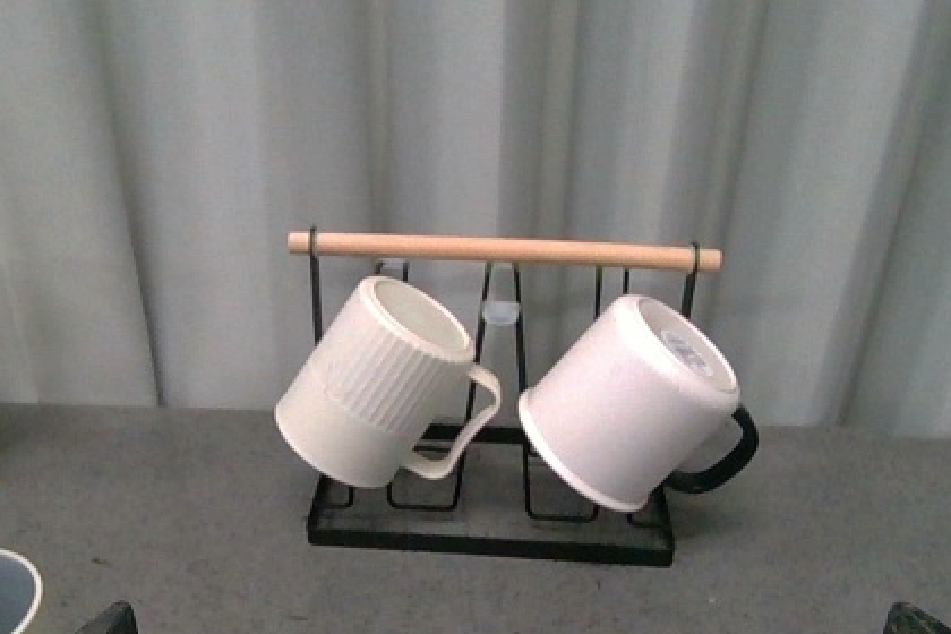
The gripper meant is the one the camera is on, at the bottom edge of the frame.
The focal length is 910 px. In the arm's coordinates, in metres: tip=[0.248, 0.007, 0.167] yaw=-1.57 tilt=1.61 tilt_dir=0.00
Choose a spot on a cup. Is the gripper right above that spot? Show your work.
Cup: pixel (358, 408)
Spot straight below the gripper: below the picture
Error right in the picture ≈ -0.045 m
Error up in the picture ≈ 0.358 m
Picture right, in the arm's axes = (cos(yaw), sin(yaw)) = (cos(-1.57), sin(-1.57)) = (0.001, -1.000)
Picture up, in the arm's axes = (-sin(yaw), cos(yaw)) = (1.000, 0.001)
Move = error right × picture right + error up × picture up = -0.045 × (0.001, -1.000) + 0.358 × (1.000, 0.001) = (0.358, 0.045) m
Target = tip + move = (0.248, 0.007) + (0.358, 0.045) = (0.606, 0.052) m
Length of the move = √(0.358² + 0.045²) = 0.361 m
Lined up (within 0.02 m)? 0.361 ≥ 0.02, so no
